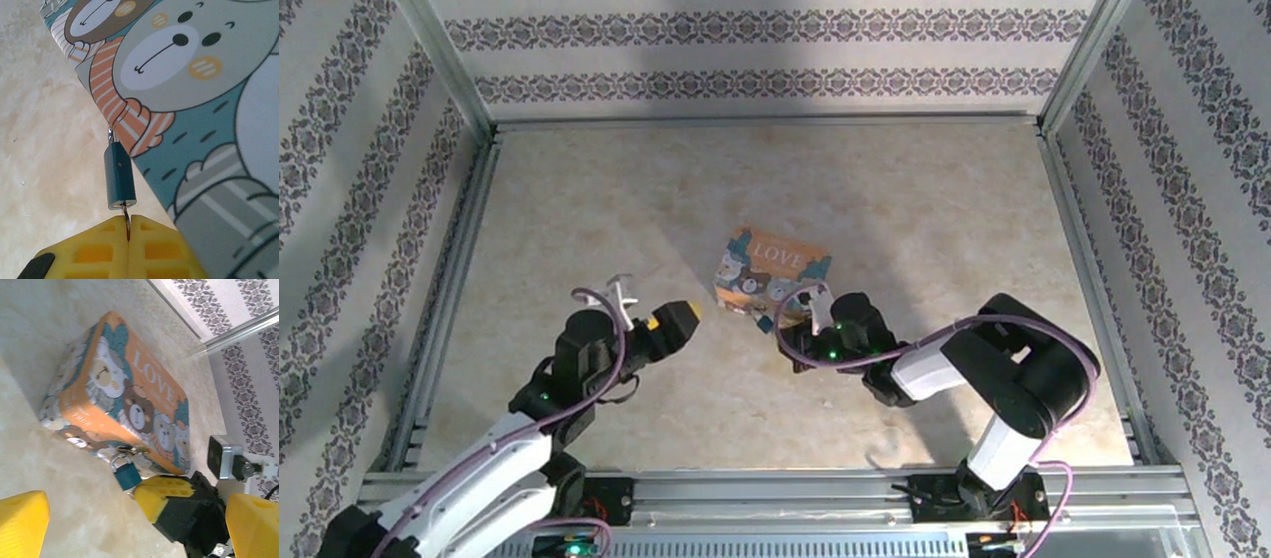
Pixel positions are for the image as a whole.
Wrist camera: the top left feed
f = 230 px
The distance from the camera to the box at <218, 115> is 52 mm.
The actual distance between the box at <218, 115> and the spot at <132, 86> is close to 24 mm.
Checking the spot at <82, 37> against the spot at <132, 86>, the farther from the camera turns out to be the spot at <82, 37>.
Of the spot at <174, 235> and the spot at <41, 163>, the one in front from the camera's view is the spot at <174, 235>.
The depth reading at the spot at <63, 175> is 165 mm.
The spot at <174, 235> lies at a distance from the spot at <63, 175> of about 114 mm.
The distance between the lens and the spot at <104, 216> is 133 mm.
